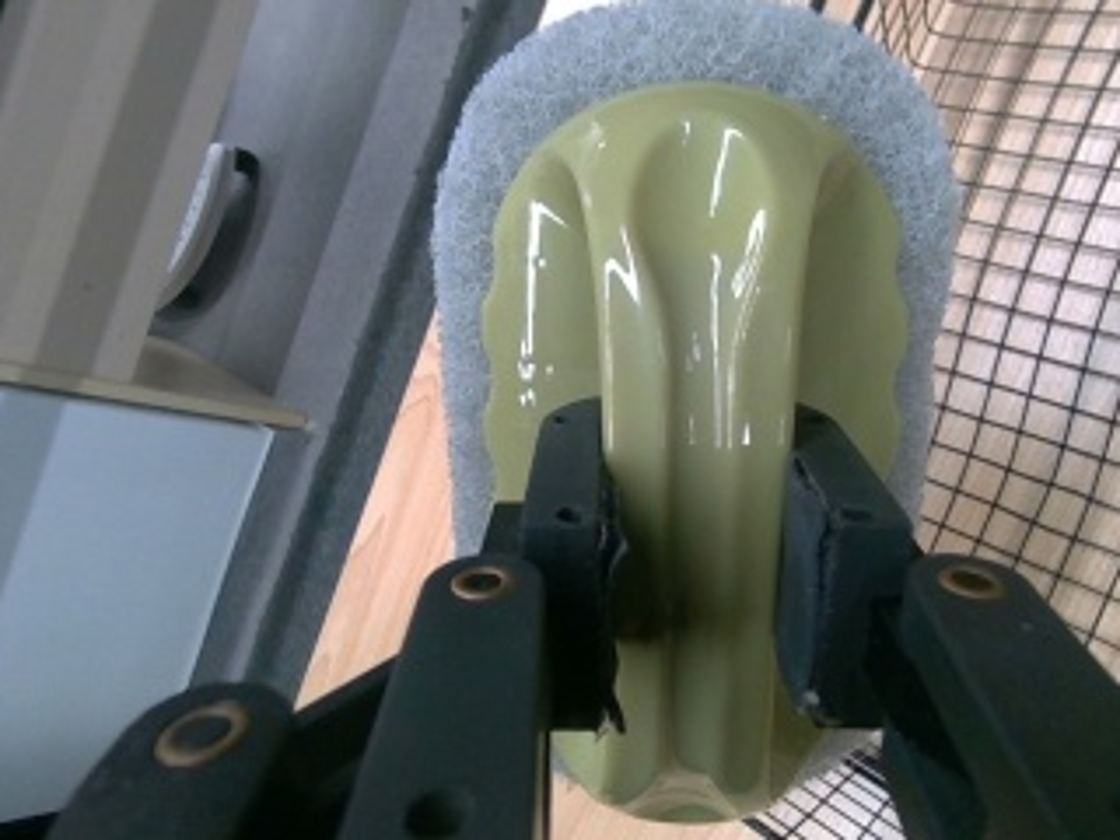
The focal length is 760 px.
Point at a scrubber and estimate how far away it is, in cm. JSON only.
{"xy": [694, 204], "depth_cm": 8.6}
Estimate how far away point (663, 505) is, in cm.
8.8
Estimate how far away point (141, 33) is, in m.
1.083
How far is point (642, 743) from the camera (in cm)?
9.3
